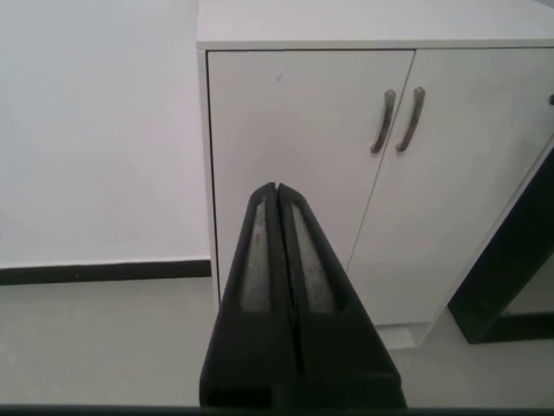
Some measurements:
Operator: Tell me if the cabinet at (x=294, y=150) is nearer to the camera than 80 centimeters.
Robot: Yes.
Operator: How far is the spot at (x=64, y=363) from where the picture was taken? [centimeters]
Robot: Approx. 88.5 centimeters.
Operator: How far back from the lens is the spot at (x=91, y=106)? [centimeters]
Robot: Approx. 72.0 centimeters.
